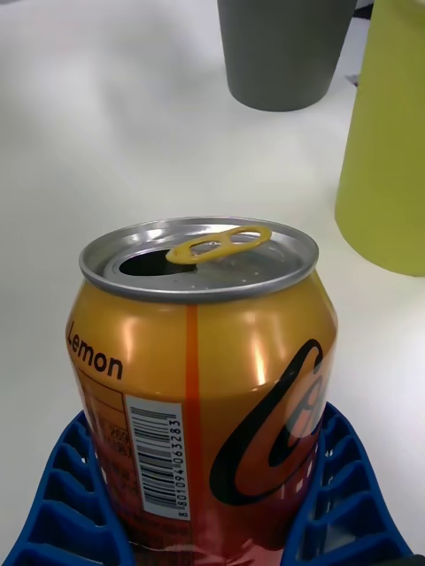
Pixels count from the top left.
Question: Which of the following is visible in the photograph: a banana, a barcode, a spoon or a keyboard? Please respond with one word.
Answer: Barcode

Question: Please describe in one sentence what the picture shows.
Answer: An orange and red lemon-flavored drink can stands between two blue gripper fingers on a white surface, with a dark gray container and a yellow-green container behind it.

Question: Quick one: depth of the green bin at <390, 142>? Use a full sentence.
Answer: In this image, the depth of the green bin at <390, 142> is roughly 10.3in.

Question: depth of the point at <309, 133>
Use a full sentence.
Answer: The point at <309, 133> lies at roughly 19.4in from the camera.

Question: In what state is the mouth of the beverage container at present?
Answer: Open

